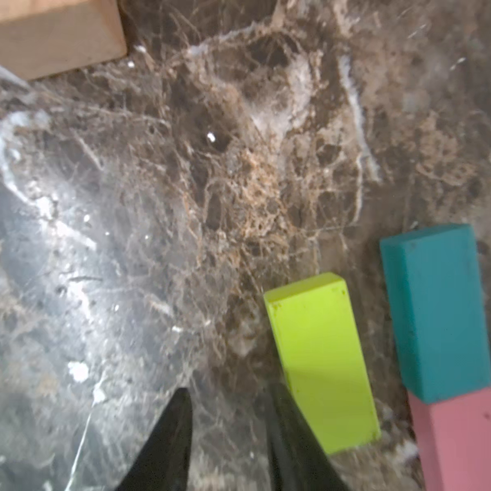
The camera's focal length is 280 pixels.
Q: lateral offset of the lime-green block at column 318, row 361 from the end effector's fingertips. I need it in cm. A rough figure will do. right: 3cm
